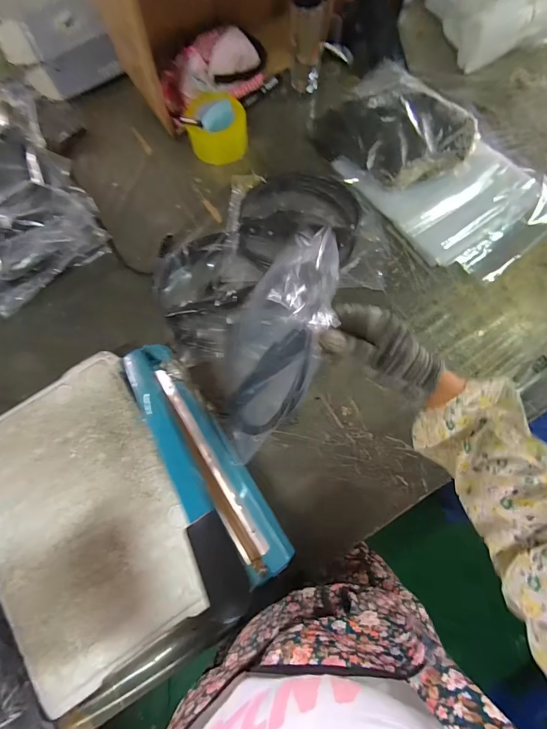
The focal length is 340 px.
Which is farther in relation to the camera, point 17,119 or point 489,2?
point 489,2

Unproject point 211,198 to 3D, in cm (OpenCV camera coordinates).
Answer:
(-12.5, -33.5, 68.3)

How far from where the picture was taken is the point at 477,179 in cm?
66.5

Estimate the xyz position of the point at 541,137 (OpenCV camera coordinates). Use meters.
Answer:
(0.544, -0.461, 0.687)

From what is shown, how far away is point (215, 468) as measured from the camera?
47.8 cm

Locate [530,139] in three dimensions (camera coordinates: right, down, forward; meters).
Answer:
(0.521, -0.457, 0.687)

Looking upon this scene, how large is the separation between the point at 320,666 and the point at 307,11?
920 mm

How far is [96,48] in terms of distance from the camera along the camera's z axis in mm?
698

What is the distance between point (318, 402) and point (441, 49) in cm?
84.3

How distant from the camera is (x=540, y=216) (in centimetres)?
66.0

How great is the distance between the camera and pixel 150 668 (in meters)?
0.484

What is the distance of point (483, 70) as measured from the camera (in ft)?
2.400

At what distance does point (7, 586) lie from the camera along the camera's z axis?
0.461m

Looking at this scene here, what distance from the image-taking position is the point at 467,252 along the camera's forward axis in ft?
2.068

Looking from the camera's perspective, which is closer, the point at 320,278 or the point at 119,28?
the point at 320,278

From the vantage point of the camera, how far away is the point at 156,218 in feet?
2.222

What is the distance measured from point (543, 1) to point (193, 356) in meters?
0.999

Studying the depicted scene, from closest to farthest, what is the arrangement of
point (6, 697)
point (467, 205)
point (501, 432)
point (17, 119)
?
point (501, 432) → point (6, 697) → point (17, 119) → point (467, 205)

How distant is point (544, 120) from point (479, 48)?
20.0 cm

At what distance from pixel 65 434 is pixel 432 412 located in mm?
507

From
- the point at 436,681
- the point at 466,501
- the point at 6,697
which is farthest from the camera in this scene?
the point at 6,697

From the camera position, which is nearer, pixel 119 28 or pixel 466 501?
pixel 466 501
